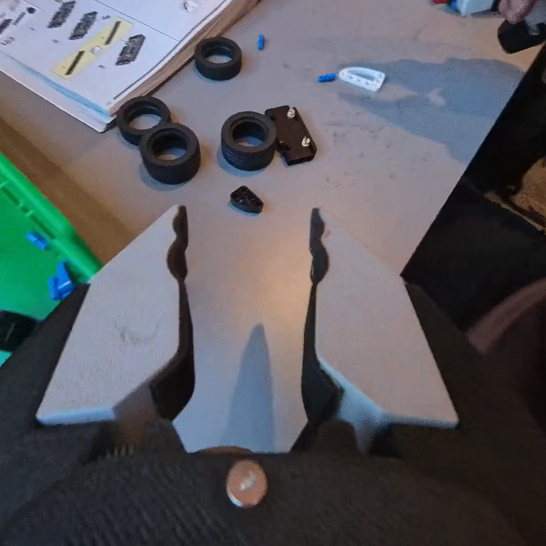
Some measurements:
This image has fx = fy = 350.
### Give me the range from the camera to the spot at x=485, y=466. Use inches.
About 2.4 in

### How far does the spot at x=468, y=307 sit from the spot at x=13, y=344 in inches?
About 14.1 in

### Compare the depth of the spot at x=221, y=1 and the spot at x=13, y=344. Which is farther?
The spot at x=221, y=1

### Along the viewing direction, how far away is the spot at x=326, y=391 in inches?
About 2.9 in

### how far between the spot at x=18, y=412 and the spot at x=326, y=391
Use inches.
About 2.3 in

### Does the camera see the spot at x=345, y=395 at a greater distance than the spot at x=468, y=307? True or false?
False

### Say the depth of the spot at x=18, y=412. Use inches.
About 2.4 in

